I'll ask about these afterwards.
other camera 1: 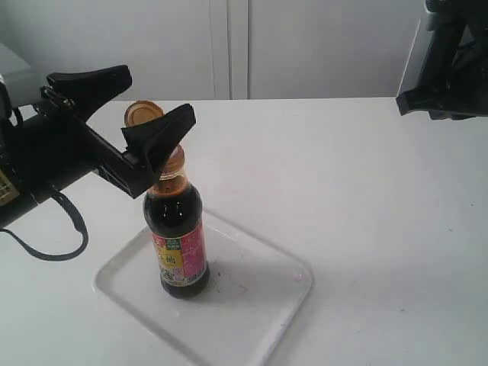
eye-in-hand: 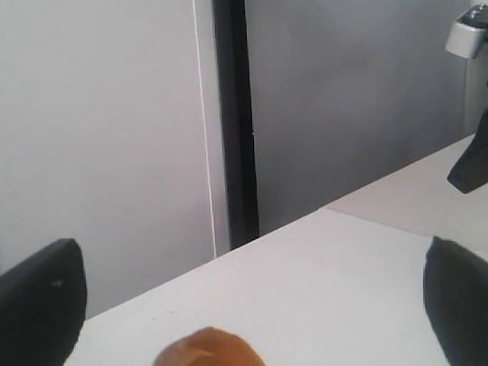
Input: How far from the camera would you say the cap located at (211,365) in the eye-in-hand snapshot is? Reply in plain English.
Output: The cap located at (211,365) in the eye-in-hand snapshot sits 12.1 cm from the camera.
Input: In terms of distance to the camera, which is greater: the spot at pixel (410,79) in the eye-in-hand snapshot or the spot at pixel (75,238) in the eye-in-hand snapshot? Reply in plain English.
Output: Of the spot at pixel (410,79) in the eye-in-hand snapshot and the spot at pixel (75,238) in the eye-in-hand snapshot, the camera is farther from the spot at pixel (410,79) in the eye-in-hand snapshot.
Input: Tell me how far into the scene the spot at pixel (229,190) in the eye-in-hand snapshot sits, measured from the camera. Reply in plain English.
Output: The camera's distance to the spot at pixel (229,190) in the eye-in-hand snapshot comes out to 121.2 cm.
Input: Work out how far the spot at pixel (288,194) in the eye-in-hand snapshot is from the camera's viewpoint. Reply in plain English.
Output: From where the picture was taken, the spot at pixel (288,194) in the eye-in-hand snapshot is about 130.0 cm away.
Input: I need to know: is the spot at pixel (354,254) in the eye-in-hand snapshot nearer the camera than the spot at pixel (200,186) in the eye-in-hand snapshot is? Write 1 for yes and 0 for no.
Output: 1
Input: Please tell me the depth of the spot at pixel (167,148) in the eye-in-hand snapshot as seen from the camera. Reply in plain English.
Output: The spot at pixel (167,148) in the eye-in-hand snapshot sits 105.1 cm from the camera.
